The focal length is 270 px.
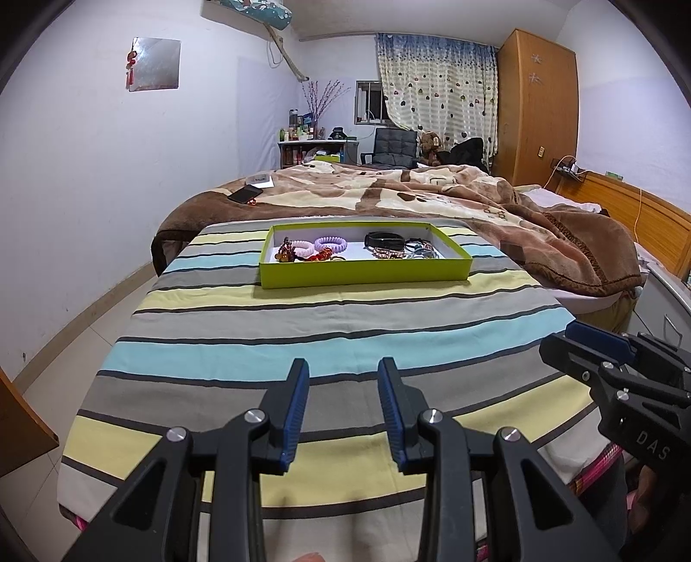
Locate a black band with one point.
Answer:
[385,239]

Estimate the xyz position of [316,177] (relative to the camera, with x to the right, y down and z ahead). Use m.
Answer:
(-0.122, -0.586, 1.204)

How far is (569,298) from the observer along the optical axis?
0.518m

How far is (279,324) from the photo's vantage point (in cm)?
25.6

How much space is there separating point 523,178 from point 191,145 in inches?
95.51

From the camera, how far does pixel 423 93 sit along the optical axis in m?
2.024

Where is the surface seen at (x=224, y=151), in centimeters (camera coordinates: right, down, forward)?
(-91.0, -112.4, 169.4)

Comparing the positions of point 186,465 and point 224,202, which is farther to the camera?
point 224,202

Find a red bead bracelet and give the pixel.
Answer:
[318, 257]

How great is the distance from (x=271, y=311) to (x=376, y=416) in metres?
0.159

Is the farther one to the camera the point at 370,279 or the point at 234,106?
the point at 234,106

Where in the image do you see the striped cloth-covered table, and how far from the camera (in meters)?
(302,337), 0.242 meters

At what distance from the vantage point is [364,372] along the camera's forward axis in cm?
20.8

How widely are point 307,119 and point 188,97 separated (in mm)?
1603

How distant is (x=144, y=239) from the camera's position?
48.91 inches

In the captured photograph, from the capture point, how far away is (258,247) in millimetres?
415

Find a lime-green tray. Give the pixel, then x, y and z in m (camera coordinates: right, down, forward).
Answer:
(365,275), at (0.029, -0.026, 0.317)

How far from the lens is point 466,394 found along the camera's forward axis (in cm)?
18.4

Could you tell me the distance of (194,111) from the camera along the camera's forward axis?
4.157 ft

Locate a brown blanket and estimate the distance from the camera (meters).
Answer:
(432, 199), 0.978 meters

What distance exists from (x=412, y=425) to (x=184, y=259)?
424 millimetres

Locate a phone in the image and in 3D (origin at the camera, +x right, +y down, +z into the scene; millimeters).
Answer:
[245,193], at (-371, -397, 923)

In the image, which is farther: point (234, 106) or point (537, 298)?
point (234, 106)
